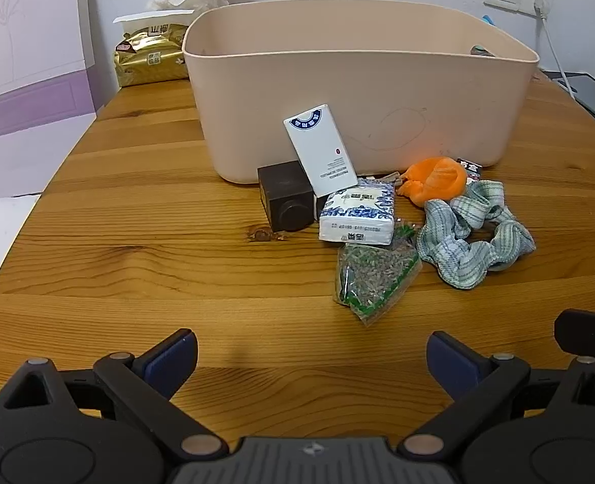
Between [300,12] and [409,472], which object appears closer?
[409,472]

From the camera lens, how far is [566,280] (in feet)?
0.767

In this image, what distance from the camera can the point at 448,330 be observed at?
0.214 metres

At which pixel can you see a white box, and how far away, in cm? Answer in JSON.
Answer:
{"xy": [320, 148], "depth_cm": 24.8}

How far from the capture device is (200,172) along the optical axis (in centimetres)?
33.1

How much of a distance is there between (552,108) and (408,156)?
348 millimetres

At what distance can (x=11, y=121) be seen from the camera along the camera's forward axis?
61.8cm

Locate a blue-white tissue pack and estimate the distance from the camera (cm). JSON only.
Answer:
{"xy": [358, 211], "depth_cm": 23.5}

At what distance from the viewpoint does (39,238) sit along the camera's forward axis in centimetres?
28.3

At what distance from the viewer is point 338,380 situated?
0.646 feet

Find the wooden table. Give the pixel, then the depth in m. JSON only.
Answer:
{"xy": [135, 268], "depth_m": 0.256}

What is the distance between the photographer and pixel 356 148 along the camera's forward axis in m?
0.280

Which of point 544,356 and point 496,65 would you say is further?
point 496,65

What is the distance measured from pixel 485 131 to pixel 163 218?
0.897 feet

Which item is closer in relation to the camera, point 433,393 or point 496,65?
point 433,393

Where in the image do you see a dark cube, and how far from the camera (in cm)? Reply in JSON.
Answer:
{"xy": [285, 195], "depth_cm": 25.6}

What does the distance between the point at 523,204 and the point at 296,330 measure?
0.229 m

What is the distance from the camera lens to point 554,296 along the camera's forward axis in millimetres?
224

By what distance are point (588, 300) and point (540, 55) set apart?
2.426 feet

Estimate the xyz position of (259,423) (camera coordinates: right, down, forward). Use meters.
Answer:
(-0.020, 0.094, 0.181)

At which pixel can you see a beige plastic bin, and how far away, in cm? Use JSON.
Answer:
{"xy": [363, 85], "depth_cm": 23.7}

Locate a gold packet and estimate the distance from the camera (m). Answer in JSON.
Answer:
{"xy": [153, 55], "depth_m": 0.469}

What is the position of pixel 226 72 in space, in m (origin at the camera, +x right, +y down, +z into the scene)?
(-0.047, -0.109, 0.226)
